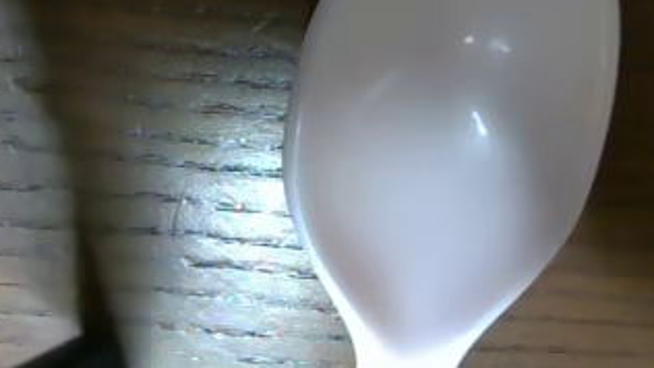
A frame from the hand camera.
**Question:** What's the depth of the surface at [90, 298] in this frame?
A) 19.1 centimetres
B) 9.7 centimetres
**Answer:** B

**Question:** What's the depth of the white spoon at [454, 135] in this frame?
A) 6.9 centimetres
B) 4.5 centimetres
**Answer:** A

**Question:** What's the depth of the surface at [555, 342] in this frame?
A) 3.3 centimetres
B) 5.6 centimetres
C) 16.0 centimetres
D) 9.5 centimetres
**Answer:** D

**Question:** What's the depth of the surface at [15, 218] in this frame?
A) 17.9 centimetres
B) 9.0 centimetres
C) 35.5 centimetres
**Answer:** B

**Question:** What's the depth of the surface at [599, 242] in this frame?
A) 8.4 centimetres
B) 15.3 centimetres
**Answer:** A

**Question:** What's the depth of the surface at [274, 178] in this frame?
A) 17.6 centimetres
B) 8.3 centimetres
**Answer:** B

**Question:** I need to know: is the surface at [94, 205] nearer the camera than the surface at [456, 40] is?
A) Yes
B) No
**Answer:** B

